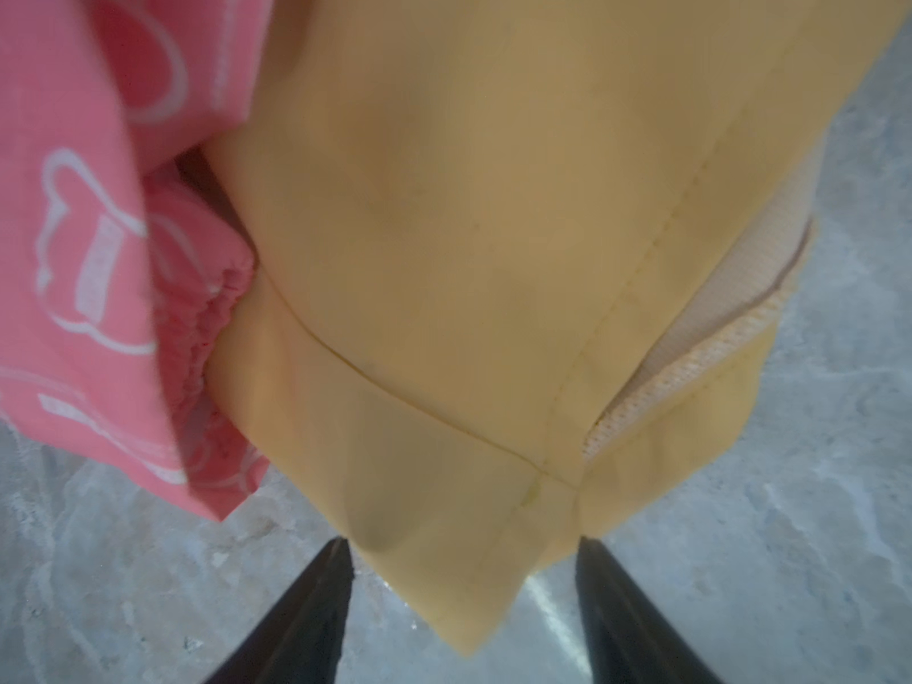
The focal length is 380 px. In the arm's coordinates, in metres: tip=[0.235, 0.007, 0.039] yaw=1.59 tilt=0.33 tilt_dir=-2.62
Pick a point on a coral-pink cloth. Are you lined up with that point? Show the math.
Coral-pink cloth: at (99, 274)
Going straight down, the gripper lands at: (464, 537)
Gap right in the image ≈ -0.052 m
Gap up in the image ≈ 0.065 m
Image right, in the arm's axes = (cos(yaw), sin(yaw)) = (cos(1.59), sin(1.59)) = (-0.019, 1.000)
Image up, in the arm's axes = (-sin(yaw), cos(yaw)) = (-1.000, -0.019)
Move = gap right × image right + gap up × image up = -0.052 × (-0.019, 1.000) + 0.065 × (-1.000, -0.019) = (-0.064, -0.053) m
Target = tip + move = (0.235, 0.007) + (-0.064, -0.053) = (0.171, -0.046) m
Length of the move = √((-0.064)² + (-0.053)²) = 0.083 m
Lined up (within 0.02 m)? 0.083 ≥ 0.02, so no
